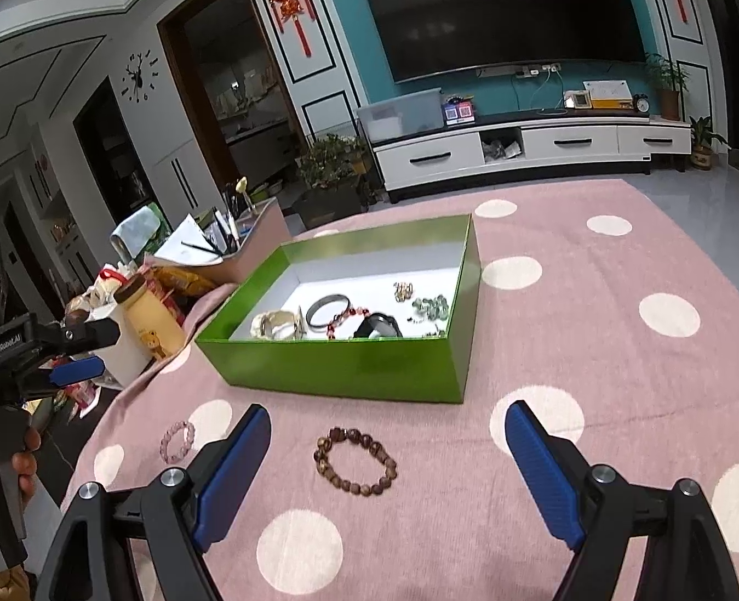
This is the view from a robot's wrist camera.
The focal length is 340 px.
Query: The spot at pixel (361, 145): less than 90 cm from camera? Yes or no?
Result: No
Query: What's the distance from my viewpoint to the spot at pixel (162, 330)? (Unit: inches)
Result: 18.1 in
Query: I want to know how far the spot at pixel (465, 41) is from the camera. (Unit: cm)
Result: 149.9 cm
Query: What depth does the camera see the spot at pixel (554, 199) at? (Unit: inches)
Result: 19.0 in
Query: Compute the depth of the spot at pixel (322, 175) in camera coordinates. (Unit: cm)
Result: 203.2 cm
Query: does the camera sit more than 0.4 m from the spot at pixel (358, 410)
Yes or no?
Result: No
